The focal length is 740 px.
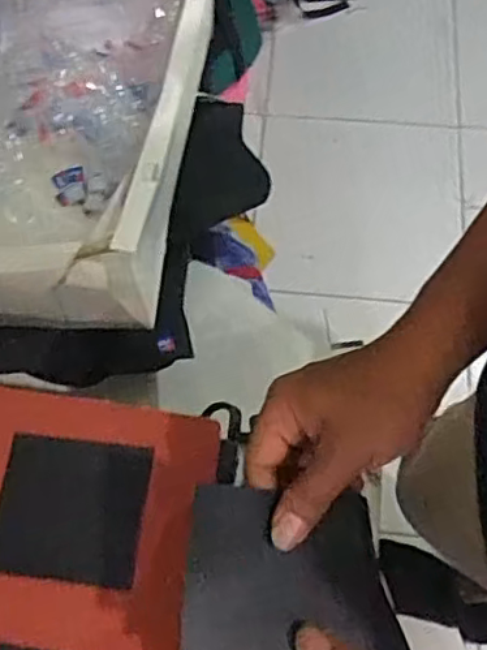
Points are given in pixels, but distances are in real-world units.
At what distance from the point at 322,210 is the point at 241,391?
694 mm

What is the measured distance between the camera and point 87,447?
0.522 meters

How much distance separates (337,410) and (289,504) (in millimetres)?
56

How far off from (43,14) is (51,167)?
179 mm

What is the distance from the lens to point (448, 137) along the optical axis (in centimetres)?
151.2

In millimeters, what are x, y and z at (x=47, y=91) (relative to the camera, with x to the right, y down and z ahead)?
(-200, -238, 730)

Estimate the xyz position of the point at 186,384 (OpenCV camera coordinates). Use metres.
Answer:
(-0.061, 0.061, 0.804)

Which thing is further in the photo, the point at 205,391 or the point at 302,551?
the point at 205,391

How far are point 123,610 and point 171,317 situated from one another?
0.996ft

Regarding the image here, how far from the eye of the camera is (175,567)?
19.60 inches

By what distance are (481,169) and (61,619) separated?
125.9 cm

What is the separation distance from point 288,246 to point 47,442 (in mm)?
936

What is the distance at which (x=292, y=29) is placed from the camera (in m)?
1.593

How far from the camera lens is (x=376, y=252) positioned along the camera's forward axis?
141.3 centimetres

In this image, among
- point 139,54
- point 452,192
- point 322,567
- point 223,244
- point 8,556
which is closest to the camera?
point 322,567

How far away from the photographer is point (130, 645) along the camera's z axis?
0.480 metres

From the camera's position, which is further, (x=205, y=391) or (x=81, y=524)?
(x=205, y=391)

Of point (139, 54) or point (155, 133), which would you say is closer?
point (155, 133)

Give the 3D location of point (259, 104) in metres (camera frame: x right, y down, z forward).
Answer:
(0.033, -0.452, 1.483)

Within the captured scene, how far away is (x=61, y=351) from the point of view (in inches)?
27.38

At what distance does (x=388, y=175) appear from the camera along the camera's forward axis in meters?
1.484

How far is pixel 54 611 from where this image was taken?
48.6 cm

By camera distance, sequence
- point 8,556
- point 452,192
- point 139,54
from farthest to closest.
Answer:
1. point 452,192
2. point 139,54
3. point 8,556
